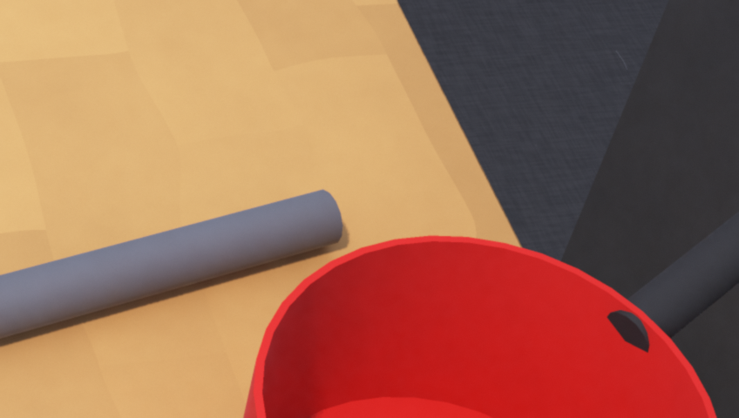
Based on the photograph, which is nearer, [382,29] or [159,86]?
[159,86]

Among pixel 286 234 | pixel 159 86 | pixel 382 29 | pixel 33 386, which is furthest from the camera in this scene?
pixel 382 29

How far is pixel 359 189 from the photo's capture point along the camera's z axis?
867mm

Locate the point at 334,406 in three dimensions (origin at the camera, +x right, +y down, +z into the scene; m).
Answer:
(-0.014, 0.080, 0.767)

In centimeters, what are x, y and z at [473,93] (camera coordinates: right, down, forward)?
(12.0, -13.3, 218.3)

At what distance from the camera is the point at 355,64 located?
929mm

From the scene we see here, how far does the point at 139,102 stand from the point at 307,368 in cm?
20.0

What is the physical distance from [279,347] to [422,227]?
0.18m

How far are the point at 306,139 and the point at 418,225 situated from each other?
0.230ft

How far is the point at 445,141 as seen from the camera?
0.90 meters

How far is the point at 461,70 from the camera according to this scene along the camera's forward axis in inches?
86.91

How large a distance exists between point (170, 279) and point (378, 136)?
0.16 m

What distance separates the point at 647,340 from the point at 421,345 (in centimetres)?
9.6

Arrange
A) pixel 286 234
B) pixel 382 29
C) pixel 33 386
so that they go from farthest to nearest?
pixel 382 29, pixel 286 234, pixel 33 386

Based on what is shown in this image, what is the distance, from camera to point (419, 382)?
77.4 centimetres

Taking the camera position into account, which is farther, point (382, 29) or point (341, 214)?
point (382, 29)

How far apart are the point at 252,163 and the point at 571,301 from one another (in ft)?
0.65

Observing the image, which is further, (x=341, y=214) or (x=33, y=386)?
(x=341, y=214)

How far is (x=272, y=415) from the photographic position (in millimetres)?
730

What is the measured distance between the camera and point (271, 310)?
2.633 ft

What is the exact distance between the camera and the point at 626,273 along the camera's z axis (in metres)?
1.20

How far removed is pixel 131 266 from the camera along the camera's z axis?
2.528 ft

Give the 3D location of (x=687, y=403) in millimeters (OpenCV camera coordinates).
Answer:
(117, 72, 697)
